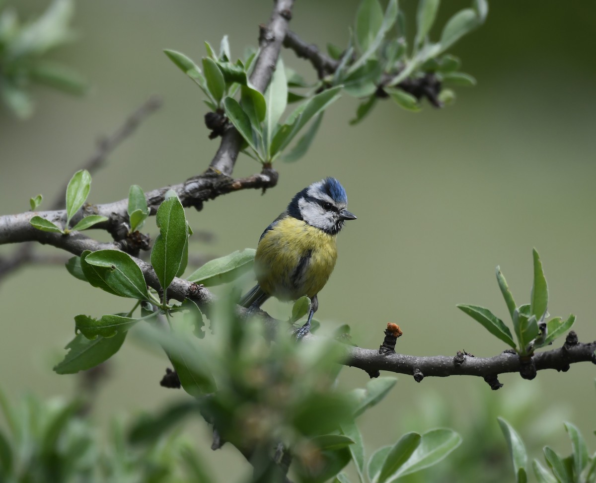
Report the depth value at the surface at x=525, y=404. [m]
0.678 m
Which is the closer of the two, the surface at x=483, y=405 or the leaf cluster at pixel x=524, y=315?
the leaf cluster at pixel x=524, y=315
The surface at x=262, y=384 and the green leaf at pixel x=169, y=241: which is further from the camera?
the green leaf at pixel x=169, y=241
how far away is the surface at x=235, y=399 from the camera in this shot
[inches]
14.1 in
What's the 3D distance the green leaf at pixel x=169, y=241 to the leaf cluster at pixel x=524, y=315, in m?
0.188 m
